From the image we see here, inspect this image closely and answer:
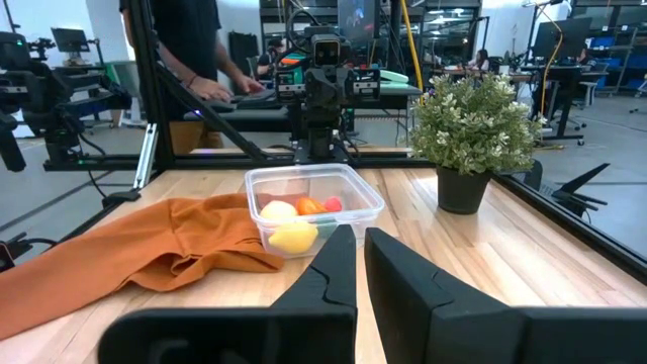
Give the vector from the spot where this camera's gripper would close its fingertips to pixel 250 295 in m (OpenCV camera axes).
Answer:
(-0.086, 0.100, 0.242)

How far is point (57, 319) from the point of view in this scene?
1.051 ft

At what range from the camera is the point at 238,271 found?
0.392 m

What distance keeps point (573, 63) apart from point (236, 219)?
4.630 metres

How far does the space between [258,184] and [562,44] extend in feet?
14.568

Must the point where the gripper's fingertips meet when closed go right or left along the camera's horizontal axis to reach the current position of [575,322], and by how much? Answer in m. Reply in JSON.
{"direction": "right", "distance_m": 0.018}

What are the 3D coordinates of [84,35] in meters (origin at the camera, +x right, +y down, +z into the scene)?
(-2.600, -1.645, 3.600)

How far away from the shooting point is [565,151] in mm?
3798

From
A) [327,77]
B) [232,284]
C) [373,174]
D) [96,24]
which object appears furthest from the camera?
[96,24]

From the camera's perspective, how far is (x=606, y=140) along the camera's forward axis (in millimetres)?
4205

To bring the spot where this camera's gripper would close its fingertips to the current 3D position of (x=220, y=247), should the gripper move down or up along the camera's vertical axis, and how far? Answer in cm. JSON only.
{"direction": "down", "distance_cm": 6.0}

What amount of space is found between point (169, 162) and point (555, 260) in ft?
2.398

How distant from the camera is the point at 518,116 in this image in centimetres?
43.5

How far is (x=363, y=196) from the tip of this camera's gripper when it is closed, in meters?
0.357

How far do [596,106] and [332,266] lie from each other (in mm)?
7147

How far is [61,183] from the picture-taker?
2252 millimetres

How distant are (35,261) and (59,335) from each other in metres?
0.122

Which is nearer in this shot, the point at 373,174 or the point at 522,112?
the point at 522,112

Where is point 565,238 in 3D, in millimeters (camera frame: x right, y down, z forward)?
(351, 76, 467)

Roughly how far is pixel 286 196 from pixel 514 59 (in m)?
4.808

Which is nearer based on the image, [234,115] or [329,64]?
[329,64]

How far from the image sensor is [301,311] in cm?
3.6

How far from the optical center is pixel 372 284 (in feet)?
0.306

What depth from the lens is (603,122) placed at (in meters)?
5.064

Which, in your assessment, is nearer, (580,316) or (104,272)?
(580,316)

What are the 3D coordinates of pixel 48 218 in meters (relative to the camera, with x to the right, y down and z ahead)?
(-1.485, 0.184, 1.781)

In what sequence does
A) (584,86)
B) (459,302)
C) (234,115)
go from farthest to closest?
(584,86), (234,115), (459,302)
